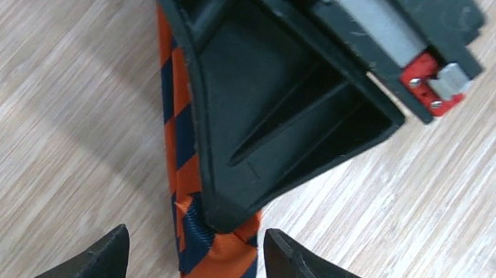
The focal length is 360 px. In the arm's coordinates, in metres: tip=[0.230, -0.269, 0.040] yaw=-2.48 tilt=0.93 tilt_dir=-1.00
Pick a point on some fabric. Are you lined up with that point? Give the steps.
Fabric: pixel (215, 259)
Spot straight below the gripper: (192, 228)
Gap right in the image ~ 0.006 m
Gap up in the image ~ -0.011 m
Image right, in the arm's axes = (cos(yaw), sin(yaw)) = (cos(-2.48), sin(-2.48)) = (-0.789, -0.614)
Image up, in the arm's axes = (-sin(yaw), cos(yaw)) = (0.614, -0.789)
Move = gap right * image right + gap up * image up = 0.006 * (-0.789, -0.614) + (-0.011) * (0.614, -0.789) = (-0.011, 0.005) m
Goal = tip + move = (0.230, -0.269) + (-0.011, 0.005) = (0.219, -0.264) m
Length of the move = sqrt((-0.011)**2 + 0.005**2) = 0.012 m
Lined up (within 0.02 m)? 0.012 < 0.02, so yes
